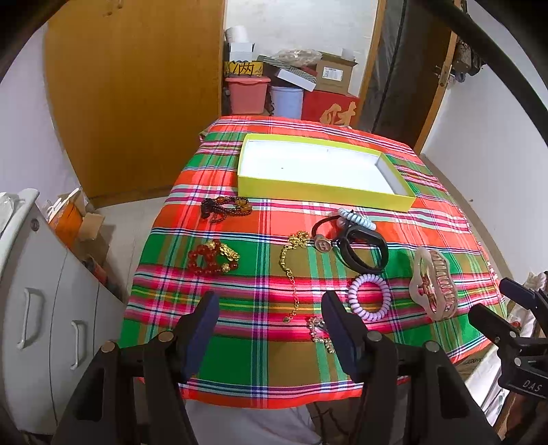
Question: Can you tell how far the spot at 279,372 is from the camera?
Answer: Depth: 151 millimetres.

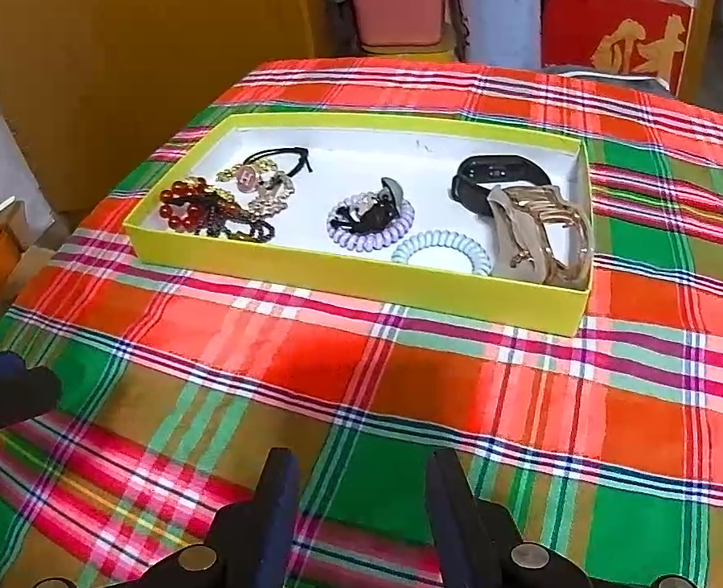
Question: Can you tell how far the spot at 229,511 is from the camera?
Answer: Depth: 91 millimetres.

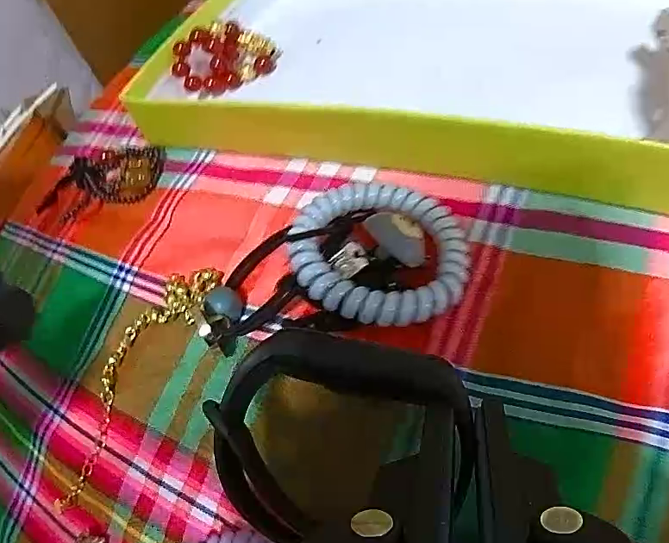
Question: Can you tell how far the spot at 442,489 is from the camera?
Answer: Depth: 81 millimetres.

